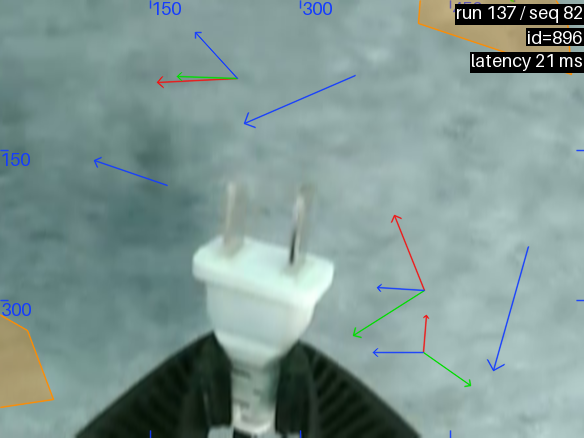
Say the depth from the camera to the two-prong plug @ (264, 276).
101 mm
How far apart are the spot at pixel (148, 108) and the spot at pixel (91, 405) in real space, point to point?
75 mm
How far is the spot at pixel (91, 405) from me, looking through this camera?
146 mm
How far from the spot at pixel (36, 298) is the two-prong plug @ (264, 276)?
68 mm
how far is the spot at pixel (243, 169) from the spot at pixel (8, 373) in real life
75 mm
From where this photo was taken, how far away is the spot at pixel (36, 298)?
139 mm
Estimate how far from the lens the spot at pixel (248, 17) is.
133 mm
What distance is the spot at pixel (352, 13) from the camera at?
135 mm
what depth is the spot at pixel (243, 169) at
139 mm
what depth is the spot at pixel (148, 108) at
134 mm
